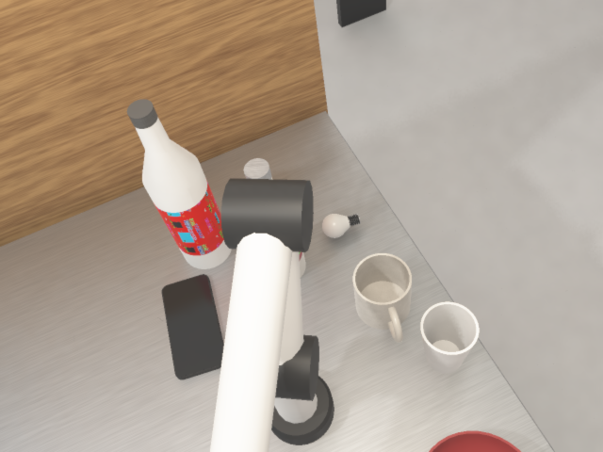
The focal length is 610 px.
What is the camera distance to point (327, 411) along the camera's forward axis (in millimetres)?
733

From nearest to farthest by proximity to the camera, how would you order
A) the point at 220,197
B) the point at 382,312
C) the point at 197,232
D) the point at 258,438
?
1. the point at 258,438
2. the point at 382,312
3. the point at 197,232
4. the point at 220,197

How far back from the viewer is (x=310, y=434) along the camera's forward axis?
0.723 m

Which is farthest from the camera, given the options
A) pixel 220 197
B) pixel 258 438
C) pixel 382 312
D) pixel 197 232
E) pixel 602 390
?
pixel 602 390

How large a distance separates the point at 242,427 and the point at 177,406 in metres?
0.321

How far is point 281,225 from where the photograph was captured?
0.525 m

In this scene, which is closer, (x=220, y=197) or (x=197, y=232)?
(x=197, y=232)

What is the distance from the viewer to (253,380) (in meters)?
0.511

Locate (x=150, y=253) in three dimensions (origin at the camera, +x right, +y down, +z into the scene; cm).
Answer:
(-23.4, 4.3, 93.6)

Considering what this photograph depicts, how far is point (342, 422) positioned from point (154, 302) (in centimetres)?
32.4

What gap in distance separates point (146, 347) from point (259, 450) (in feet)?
1.267

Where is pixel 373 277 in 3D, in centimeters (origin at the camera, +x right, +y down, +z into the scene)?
(10.0, 7.1, 84.2)

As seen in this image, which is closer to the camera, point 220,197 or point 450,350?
point 450,350

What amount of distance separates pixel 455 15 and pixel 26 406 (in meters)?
2.229

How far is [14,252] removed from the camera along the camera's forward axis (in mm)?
970

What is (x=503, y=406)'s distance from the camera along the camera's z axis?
744 millimetres

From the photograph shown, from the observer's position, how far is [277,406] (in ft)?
2.264

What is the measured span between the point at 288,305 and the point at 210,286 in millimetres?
327

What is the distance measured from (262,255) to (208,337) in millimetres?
348

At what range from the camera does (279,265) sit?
53.2 cm

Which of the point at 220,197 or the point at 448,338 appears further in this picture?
the point at 220,197

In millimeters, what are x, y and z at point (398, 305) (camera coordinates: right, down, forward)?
(122, 101, 767)

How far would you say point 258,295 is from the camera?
0.521 metres
